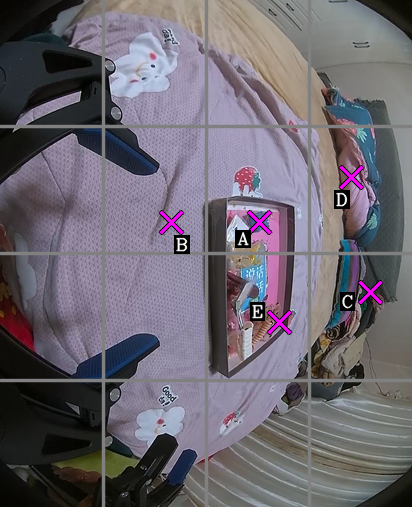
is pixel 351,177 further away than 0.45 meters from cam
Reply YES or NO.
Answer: YES.
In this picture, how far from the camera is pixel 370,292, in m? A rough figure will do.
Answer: 1.51 meters.
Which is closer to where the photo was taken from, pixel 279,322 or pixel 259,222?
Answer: Pixel 259,222.
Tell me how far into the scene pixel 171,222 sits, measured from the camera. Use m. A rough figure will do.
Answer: 0.23 meters.
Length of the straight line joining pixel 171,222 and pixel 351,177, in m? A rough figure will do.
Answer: 1.24 meters.
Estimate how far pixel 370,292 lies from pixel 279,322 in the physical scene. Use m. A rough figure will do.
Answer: 1.87 meters.
